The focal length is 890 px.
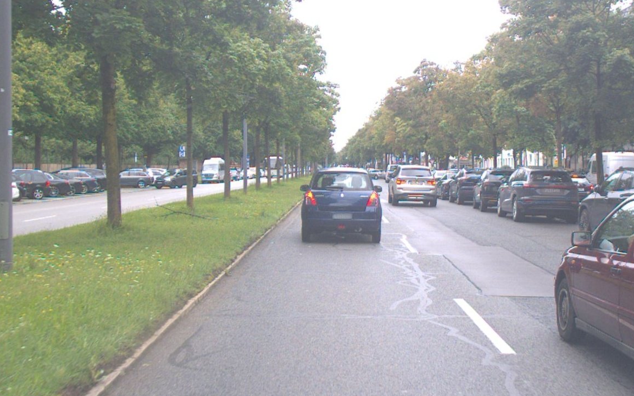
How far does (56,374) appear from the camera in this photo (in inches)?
228

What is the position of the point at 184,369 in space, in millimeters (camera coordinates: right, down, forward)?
(-1010, 1248, 6890)

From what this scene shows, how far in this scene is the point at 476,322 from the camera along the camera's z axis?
8.98m

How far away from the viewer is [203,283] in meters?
10.7

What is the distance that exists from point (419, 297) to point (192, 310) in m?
2.80

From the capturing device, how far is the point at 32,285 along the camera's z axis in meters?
9.96

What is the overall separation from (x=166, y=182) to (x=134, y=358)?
231ft

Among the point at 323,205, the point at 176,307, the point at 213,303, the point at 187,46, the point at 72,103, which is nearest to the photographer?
the point at 176,307

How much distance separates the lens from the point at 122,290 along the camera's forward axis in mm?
9079

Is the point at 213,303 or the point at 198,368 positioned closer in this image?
the point at 198,368

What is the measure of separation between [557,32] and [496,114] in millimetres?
9951

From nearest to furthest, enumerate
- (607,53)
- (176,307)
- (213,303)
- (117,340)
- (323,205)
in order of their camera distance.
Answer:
(117,340), (176,307), (213,303), (323,205), (607,53)

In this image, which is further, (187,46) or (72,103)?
(72,103)

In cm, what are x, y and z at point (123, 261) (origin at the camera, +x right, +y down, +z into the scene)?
(-269, 84, 1256)

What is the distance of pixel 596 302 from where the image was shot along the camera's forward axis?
7.10 metres

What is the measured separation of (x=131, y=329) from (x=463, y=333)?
312 centimetres

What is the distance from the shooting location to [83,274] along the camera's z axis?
35.3ft

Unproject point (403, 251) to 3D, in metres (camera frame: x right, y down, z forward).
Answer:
(1.61, 0.95, 16.51)

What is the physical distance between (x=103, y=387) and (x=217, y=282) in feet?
18.0

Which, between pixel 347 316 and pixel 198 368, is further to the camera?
pixel 347 316

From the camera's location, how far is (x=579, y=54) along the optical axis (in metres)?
24.4

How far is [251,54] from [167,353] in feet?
53.2

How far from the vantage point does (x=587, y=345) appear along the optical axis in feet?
24.7
